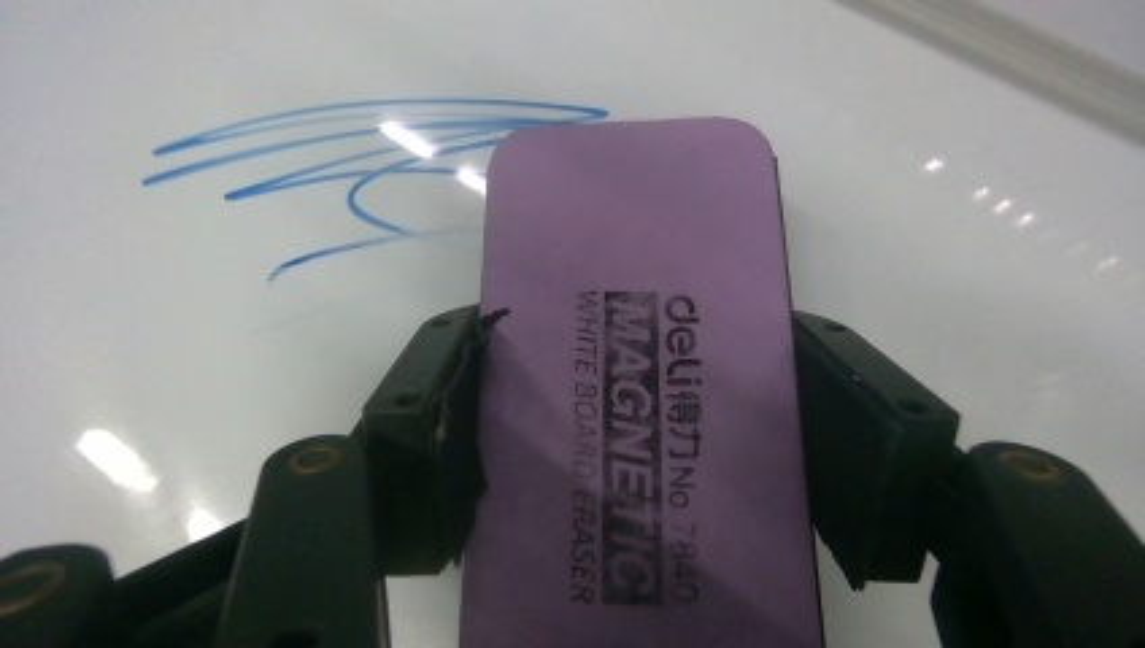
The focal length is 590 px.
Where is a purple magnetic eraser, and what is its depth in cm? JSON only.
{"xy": [641, 546], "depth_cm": 7.8}
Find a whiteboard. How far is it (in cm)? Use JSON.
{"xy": [241, 244], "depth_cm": 13.0}
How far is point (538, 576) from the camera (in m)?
0.08
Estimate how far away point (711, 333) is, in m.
0.08
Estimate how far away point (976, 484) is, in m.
0.06
